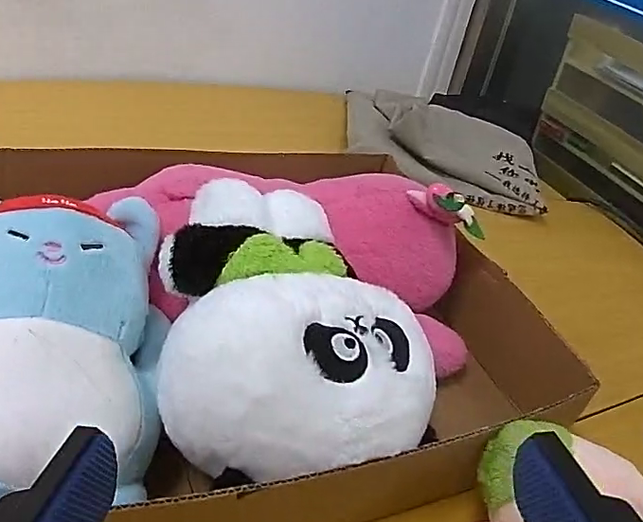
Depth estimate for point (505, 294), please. 46.2 cm
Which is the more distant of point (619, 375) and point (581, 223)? point (581, 223)
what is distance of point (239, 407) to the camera 25.5 cm
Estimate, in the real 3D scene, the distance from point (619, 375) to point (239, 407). 44.6 cm
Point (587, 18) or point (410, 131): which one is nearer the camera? point (410, 131)
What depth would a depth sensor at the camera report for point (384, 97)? 102.9 cm
